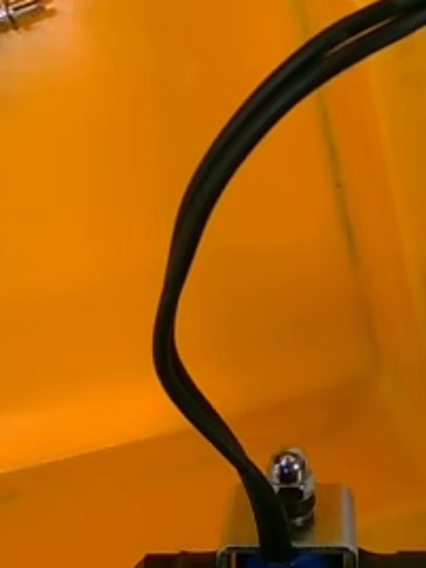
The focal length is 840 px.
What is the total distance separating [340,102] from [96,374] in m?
0.117

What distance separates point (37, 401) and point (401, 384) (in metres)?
0.116

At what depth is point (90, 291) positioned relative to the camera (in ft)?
0.877

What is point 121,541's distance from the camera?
23.8cm

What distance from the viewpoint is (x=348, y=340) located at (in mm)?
273

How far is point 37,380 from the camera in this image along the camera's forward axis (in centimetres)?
27.6

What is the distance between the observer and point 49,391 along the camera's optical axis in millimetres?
277

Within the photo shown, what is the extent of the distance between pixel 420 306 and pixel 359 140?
48mm

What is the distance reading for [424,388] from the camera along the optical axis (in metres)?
0.210

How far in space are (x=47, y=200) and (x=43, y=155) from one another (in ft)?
0.045

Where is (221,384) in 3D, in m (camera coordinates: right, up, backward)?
(0.003, -0.032, -0.277)

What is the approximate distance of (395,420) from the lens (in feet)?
0.827

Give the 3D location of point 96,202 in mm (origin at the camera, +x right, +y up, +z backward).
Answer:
(-35, 25, -258)

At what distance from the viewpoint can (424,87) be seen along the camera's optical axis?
0.602 feet

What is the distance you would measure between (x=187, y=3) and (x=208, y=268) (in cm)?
8.2

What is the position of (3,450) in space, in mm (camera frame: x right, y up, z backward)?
(-67, -53, -283)

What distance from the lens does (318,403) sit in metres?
0.275

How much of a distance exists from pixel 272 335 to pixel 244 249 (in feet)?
0.100
